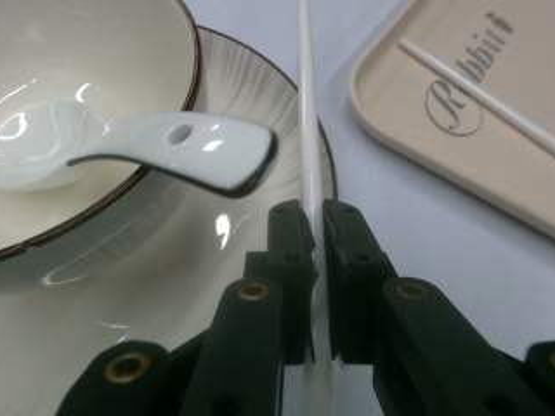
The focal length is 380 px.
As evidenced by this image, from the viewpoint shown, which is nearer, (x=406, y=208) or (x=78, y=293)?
(x=78, y=293)

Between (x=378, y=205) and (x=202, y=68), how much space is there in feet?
0.329

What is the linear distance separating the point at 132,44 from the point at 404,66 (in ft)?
0.465

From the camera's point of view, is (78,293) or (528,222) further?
(528,222)

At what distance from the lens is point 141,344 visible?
0.061m

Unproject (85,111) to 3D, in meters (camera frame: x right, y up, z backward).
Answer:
(-0.072, 0.036, -0.141)

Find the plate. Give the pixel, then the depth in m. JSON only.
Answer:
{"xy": [290, 111], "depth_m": 0.158}

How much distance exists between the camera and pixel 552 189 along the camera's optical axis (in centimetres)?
17.4

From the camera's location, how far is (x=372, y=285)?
7.7cm

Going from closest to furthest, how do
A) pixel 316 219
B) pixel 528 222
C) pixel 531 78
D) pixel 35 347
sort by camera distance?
pixel 316 219
pixel 35 347
pixel 528 222
pixel 531 78

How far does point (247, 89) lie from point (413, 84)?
0.300 ft

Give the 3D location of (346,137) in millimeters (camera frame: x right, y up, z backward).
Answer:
(34, 34, -185)

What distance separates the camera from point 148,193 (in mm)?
93

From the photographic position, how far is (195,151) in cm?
7.5

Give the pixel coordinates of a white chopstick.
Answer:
(307, 137)

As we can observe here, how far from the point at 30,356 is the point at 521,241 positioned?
0.655 ft

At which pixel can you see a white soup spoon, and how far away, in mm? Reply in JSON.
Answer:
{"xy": [169, 148], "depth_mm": 78}

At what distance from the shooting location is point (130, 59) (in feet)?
0.446

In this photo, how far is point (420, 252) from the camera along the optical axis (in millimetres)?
159

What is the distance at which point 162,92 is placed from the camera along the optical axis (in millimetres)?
129
